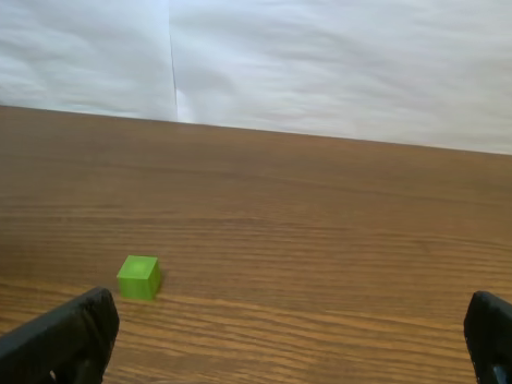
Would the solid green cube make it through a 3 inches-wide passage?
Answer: yes
